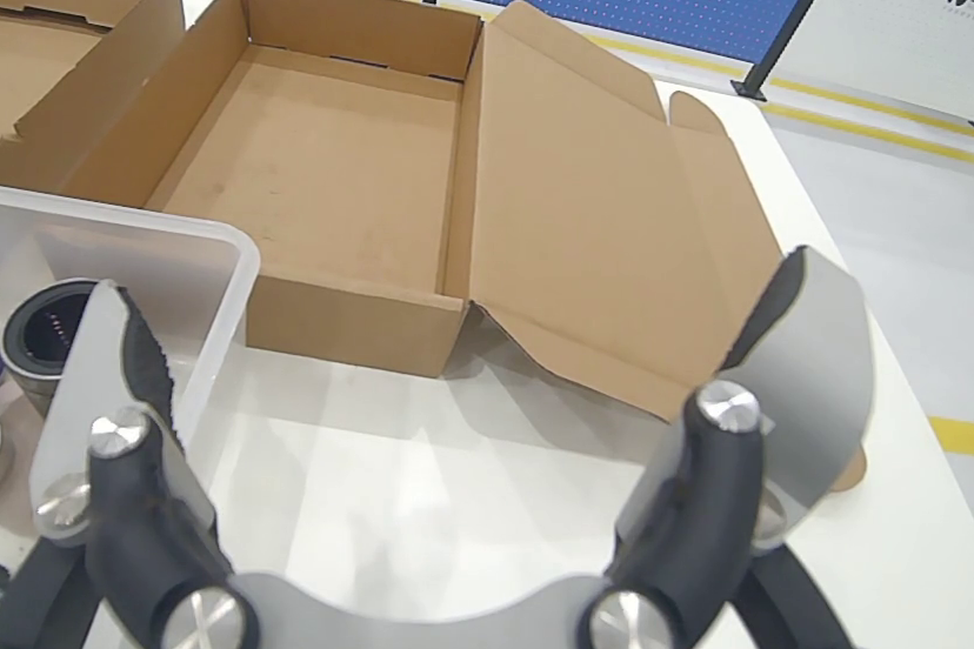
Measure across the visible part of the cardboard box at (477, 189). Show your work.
True size ≈ 52.8 cm
Edge pixels: (32, 112), (775, 241)
Size in the image = sqrt((775 - 32)^2 + (241 - 112)^2) = 754 px
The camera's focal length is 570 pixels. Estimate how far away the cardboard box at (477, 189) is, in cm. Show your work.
Depth = focal length * true size / size in the image = 570 * 52.8 / 754 = 39.9 cm
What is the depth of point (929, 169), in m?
2.194
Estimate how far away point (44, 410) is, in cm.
23.6
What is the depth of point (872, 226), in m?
1.849
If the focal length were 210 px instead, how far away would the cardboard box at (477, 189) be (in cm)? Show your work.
Depth = focal length * true size / size in the image = 210 * 52.8 / 754 = 14.7 cm
